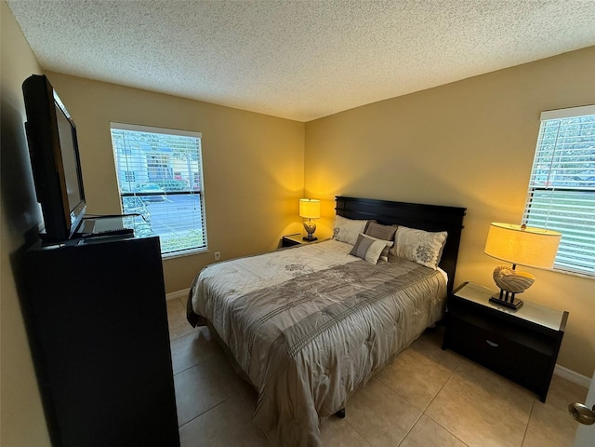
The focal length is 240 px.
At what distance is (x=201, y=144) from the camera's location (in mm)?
2988

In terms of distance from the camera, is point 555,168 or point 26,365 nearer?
point 26,365

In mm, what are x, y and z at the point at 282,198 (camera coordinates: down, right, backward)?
(-411, -256, -3943)

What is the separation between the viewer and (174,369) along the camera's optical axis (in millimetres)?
1935

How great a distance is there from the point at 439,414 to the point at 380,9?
8.38ft

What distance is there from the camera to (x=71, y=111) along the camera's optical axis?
7.26 feet

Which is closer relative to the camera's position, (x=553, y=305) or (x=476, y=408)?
(x=476, y=408)

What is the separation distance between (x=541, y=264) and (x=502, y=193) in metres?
0.74

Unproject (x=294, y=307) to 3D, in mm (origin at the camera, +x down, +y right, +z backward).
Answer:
(560, -22, -1575)

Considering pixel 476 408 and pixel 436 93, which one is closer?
pixel 476 408

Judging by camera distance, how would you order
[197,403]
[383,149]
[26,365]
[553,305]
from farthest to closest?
[383,149], [553,305], [197,403], [26,365]

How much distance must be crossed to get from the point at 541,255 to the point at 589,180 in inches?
27.5

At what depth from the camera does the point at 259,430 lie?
57.7 inches

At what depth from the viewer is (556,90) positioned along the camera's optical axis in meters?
1.81

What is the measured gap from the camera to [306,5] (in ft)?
4.33

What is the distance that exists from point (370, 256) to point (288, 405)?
1.59m

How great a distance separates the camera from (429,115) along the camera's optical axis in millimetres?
2520

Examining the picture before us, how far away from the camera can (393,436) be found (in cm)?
145

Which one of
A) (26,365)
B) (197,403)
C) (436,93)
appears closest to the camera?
(26,365)

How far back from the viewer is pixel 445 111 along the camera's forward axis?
2.40 metres

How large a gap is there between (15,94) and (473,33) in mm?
2658

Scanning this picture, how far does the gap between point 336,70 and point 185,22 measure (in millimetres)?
1222

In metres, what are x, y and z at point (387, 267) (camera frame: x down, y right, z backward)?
(0.43, 0.88, -2.33)
